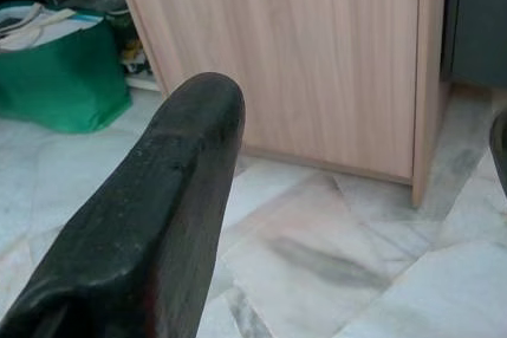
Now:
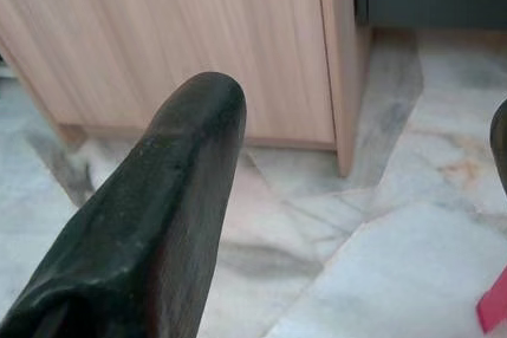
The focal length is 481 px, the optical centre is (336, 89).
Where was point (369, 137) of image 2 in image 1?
[440, 177]
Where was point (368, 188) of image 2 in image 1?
[435, 221]
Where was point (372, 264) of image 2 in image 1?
[434, 287]
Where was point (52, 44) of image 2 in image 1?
[195, 71]
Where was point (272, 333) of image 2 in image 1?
[344, 331]
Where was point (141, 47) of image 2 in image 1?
[264, 82]
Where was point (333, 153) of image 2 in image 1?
[409, 187]
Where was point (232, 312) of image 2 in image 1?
[312, 308]
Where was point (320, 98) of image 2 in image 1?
[404, 140]
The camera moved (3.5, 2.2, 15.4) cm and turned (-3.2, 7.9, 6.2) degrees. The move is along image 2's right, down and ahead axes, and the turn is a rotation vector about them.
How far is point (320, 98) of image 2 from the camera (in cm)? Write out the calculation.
Same point in image 1: (404, 140)
Lens distortion: small
With the camera's turn undone = (404, 140) rotated by (3.2, -7.9, -6.2) degrees = (341, 109)
Shift in x = 341 − 320 = 21 px
Pixels from centre = 341 − 336 = 5 px
Depth = (focal length × move right − pixels from centre × move ahead) / shift = (481 × 3.5 − 5 × 15.4) / 21 = (1683.5 − 77) / 21 = 1606.5 / 21 = 76.5 cm
